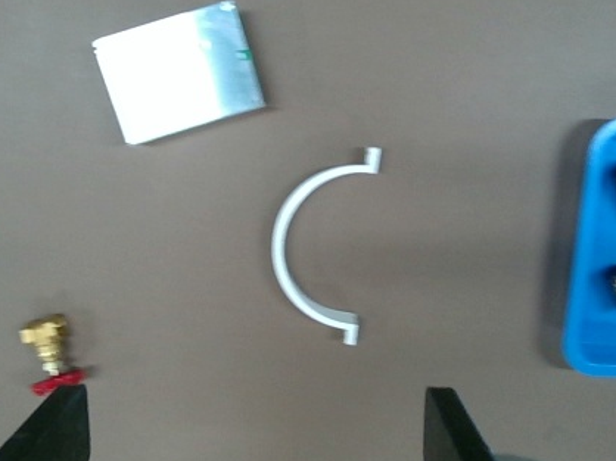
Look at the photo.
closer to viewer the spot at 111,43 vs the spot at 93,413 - The spot at 111,43
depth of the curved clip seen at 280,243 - 22.4 inches
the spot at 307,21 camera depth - 21.4 inches
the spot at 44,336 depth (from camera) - 22.5 inches
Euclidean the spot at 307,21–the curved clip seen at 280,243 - 8.6 inches
